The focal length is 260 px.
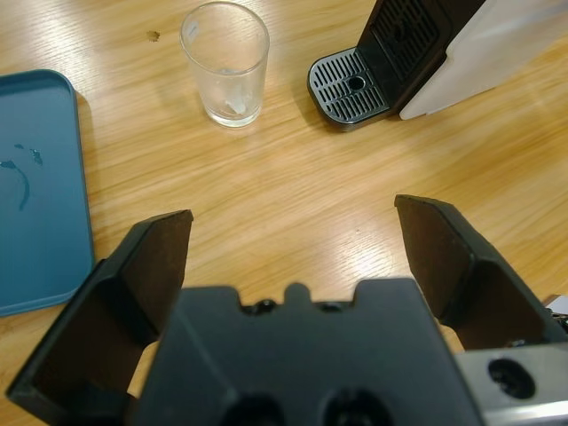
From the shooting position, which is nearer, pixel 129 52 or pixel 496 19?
pixel 496 19

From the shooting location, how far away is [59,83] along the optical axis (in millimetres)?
269

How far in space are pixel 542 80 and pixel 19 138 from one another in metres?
0.67

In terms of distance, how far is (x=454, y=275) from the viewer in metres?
0.08

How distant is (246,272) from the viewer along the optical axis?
0.881ft

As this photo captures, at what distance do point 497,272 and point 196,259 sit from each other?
24.5cm

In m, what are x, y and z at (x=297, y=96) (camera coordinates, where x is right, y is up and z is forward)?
(0.009, 0.157, 0.309)

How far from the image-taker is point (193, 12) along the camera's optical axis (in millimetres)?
215

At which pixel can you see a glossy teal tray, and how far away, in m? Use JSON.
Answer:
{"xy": [35, 186], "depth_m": 0.252}

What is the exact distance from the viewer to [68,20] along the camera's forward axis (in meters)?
0.28

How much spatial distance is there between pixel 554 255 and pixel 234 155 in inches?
16.16

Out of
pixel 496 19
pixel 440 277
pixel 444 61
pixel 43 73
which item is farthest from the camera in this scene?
pixel 43 73

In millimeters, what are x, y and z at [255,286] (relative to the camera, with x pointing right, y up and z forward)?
(-35, -57, 268)

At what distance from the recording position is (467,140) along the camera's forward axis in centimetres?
33.3

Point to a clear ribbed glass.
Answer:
(224,62)

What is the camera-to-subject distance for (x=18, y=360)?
0.23 metres

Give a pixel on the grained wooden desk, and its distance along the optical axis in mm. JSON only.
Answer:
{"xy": [293, 177], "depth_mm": 292}

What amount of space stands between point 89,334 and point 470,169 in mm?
393

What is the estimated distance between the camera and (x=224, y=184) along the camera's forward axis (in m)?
0.28

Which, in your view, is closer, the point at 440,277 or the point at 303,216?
the point at 440,277
